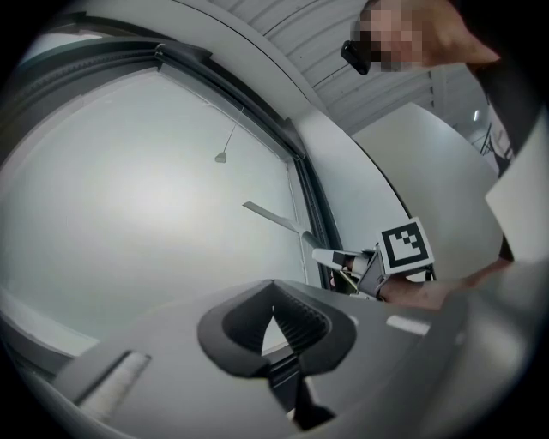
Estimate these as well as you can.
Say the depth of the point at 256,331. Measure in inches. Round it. Approximately 3 inches.
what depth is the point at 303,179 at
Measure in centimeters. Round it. Close to 55 centimeters.
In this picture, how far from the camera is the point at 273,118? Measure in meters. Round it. Maybe 1.01 meters.
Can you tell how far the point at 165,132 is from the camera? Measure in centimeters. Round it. Its depth is about 21 centimeters.
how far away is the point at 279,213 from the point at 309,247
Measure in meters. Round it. They're about 0.15 meters apart.
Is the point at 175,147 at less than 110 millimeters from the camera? No.
